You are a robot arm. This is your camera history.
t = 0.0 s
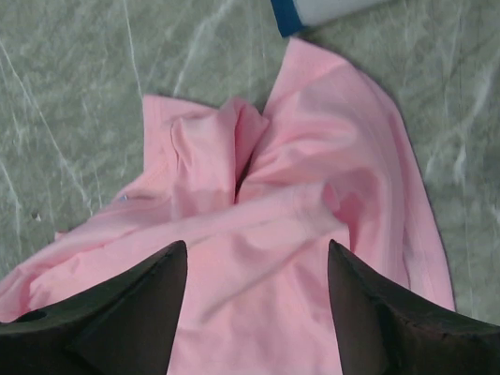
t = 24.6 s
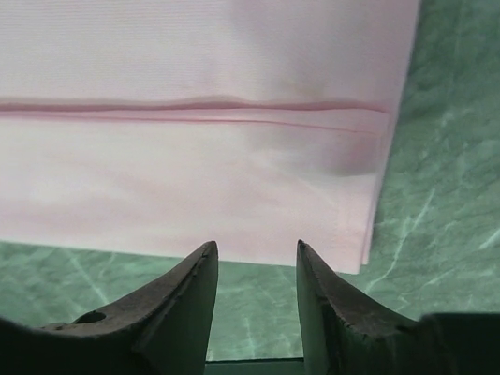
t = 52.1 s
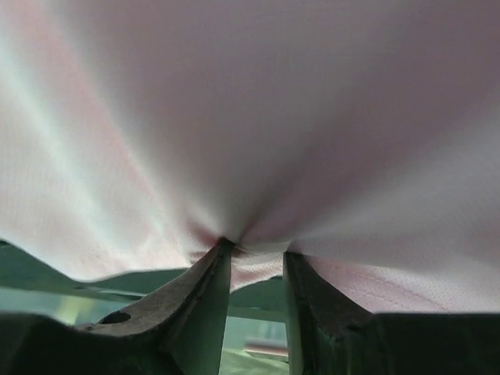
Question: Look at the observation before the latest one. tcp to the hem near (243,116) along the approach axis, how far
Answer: Roughly 5.3 cm.

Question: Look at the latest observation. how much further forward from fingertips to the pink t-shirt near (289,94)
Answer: Something like 0.6 cm.

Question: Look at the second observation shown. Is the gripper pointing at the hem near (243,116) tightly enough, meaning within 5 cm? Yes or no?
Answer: Yes.

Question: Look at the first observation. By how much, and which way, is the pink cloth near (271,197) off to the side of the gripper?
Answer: 0.7 cm right, roughly.

